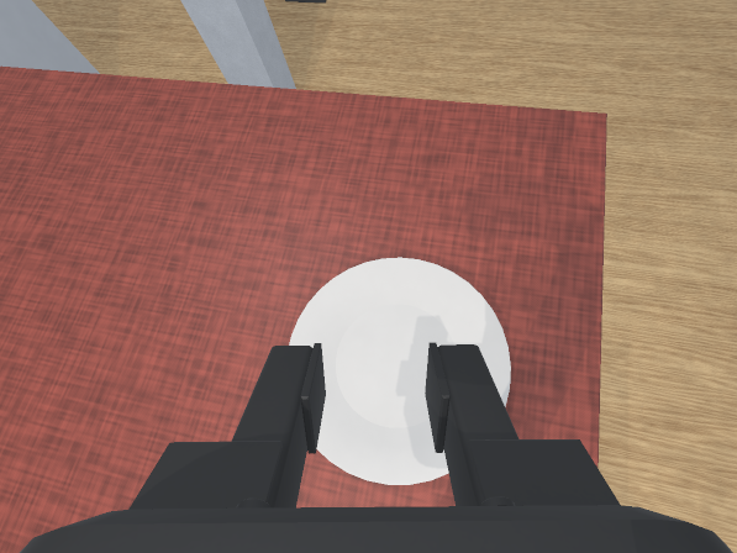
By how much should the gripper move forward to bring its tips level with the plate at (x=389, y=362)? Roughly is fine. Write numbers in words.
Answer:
Twenty-two centimetres
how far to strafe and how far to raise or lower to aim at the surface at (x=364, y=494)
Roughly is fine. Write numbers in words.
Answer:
Left by one centimetre, then down by twenty-seven centimetres
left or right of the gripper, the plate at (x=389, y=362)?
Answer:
Right
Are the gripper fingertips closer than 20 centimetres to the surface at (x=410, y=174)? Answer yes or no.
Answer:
No
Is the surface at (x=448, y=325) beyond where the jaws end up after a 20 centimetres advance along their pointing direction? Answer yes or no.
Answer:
Yes
